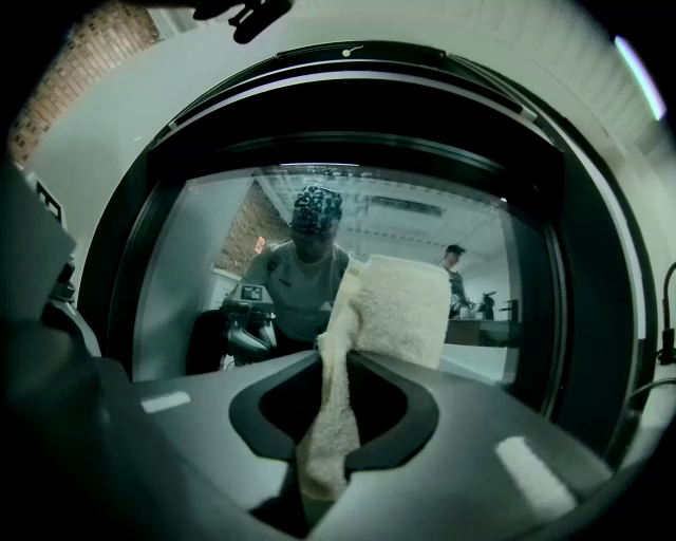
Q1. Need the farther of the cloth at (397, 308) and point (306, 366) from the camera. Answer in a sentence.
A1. In this photo, of the cloth at (397, 308) and point (306, 366), the more distant one is the cloth at (397, 308).

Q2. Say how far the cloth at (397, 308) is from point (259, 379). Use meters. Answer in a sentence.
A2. Point (259, 379) lies at a distance from the cloth at (397, 308) of about 0.09 m.

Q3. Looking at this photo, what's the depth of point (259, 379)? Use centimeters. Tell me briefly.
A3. The depth of point (259, 379) is 6 cm.

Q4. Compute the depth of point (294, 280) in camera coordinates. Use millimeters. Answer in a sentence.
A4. In this image, the depth of point (294, 280) is roughly 602 mm.

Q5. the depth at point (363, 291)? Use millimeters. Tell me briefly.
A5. The depth of point (363, 291) is 107 mm.

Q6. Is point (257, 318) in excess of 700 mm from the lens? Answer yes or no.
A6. No

